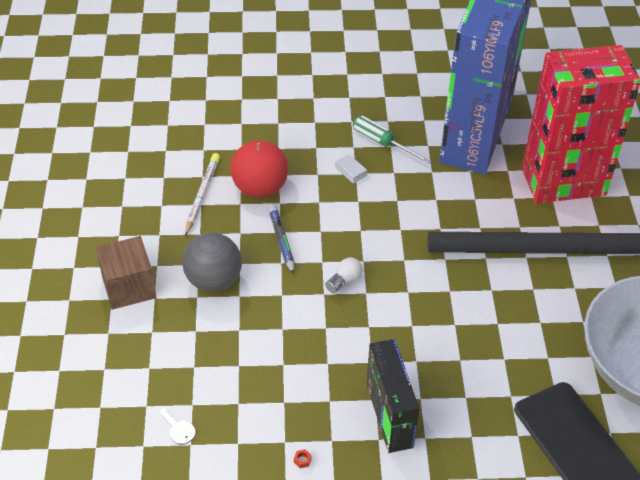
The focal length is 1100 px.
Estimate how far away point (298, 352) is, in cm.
119.9
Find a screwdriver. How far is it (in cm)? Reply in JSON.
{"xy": [379, 134], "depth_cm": 140.2}
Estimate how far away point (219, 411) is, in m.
1.148
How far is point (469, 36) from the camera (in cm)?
123.8
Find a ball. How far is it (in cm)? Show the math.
Position in the image: (212, 262)
Opposite edges: (182, 262), (241, 262)
Span in the image = 241 - 182 = 59 px
True span ≈ 6.5 cm
Distance = focal length · true span / span in the image = 1100 · 6.5 / 59 = 121.2 cm
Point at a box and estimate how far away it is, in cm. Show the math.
Position in the image: (579, 122)
Opposite edges: (533, 115), (624, 134)
Span in the image = √((624 - 533)² + (134 - 115)²) = 93 px
True span ≈ 10.7 cm
Distance = focal length · true span / span in the image = 1100 · 10.7 / 93 = 126.6 cm
